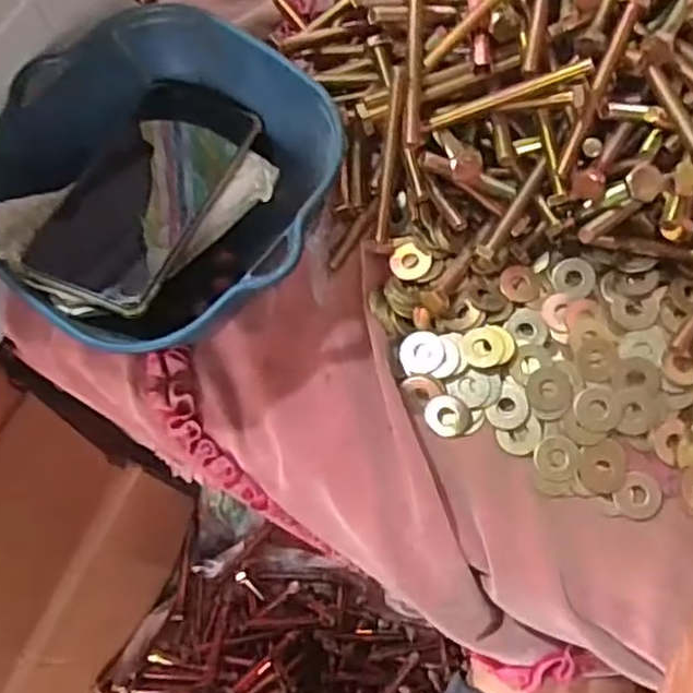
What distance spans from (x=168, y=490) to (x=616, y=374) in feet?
1.742

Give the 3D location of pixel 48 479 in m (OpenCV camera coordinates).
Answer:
(-0.241, 0.108, 0.603)

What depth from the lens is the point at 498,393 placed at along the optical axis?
408 millimetres

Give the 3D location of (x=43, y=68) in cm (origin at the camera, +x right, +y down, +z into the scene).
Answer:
(-17.5, -16.1, 43.2)

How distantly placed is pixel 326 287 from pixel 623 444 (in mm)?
193

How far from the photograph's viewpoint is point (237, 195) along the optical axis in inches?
17.28

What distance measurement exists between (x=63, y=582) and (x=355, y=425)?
1.326 feet

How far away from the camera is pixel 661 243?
1.312ft

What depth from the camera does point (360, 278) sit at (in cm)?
44.7

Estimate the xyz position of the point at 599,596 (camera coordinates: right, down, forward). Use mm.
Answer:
(134, 132, 380)

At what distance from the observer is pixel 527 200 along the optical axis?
0.423 metres

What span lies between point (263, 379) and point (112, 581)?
0.420 metres

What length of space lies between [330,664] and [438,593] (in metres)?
0.411

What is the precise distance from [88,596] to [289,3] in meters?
0.558

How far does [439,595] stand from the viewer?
39.4cm

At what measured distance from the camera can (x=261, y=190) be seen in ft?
1.442

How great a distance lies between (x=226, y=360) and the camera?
438mm

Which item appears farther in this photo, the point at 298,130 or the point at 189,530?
the point at 189,530

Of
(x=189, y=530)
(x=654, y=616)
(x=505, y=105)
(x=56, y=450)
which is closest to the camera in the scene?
(x=654, y=616)

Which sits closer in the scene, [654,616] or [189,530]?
[654,616]

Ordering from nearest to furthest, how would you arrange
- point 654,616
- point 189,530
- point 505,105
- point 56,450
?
point 654,616 < point 505,105 < point 56,450 < point 189,530

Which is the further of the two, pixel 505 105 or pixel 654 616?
pixel 505 105

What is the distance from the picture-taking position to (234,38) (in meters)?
0.427
